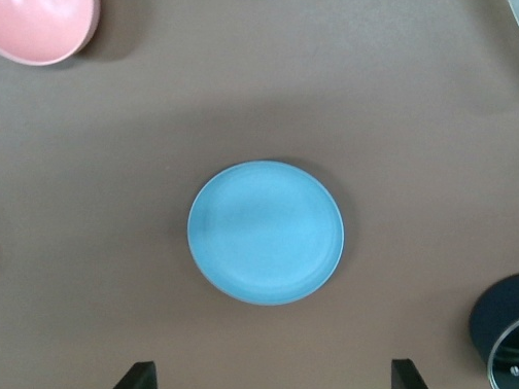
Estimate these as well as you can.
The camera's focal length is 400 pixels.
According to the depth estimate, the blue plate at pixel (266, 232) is 20.8 in from the camera.
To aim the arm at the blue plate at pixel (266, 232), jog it 1.3 in to the left and 0.1 in up.
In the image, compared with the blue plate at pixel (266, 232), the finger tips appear lower.
